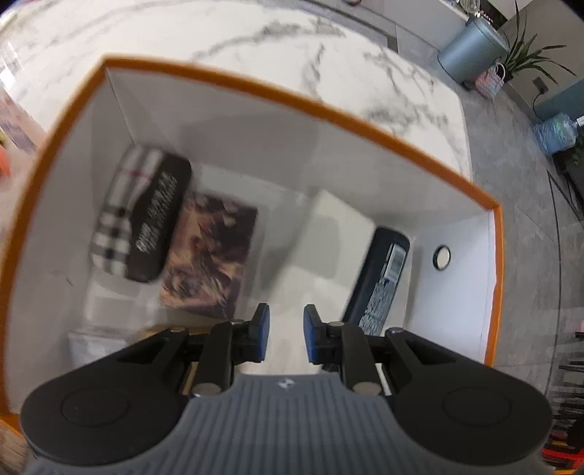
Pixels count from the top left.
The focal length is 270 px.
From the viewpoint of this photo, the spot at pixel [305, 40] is 0.288 meters away.
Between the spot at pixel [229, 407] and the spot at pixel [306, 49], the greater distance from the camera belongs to the spot at pixel [306, 49].
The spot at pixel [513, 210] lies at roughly 1.004 meters from the camera.
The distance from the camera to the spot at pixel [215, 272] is 0.186 meters.
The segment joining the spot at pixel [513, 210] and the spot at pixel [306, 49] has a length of 1.312 meters.
